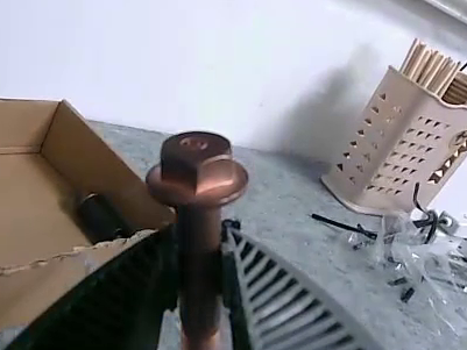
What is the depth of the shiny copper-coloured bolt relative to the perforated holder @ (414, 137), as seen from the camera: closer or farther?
closer
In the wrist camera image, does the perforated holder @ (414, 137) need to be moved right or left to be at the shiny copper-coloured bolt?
left
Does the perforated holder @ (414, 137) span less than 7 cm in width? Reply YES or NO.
NO
